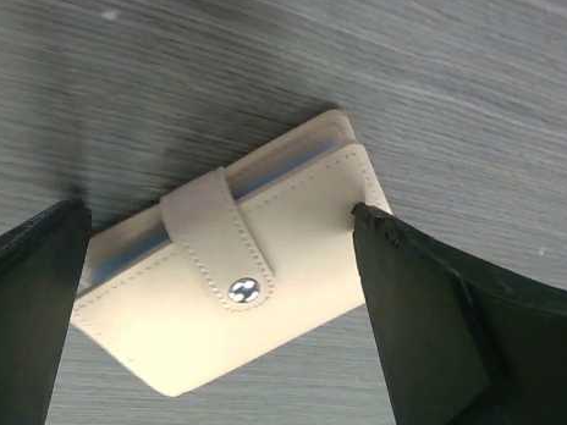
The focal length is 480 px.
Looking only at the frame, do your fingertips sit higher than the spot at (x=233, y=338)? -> yes
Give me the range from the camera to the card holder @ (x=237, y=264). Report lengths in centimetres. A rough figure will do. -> 15
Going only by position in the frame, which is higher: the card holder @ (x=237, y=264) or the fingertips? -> the fingertips
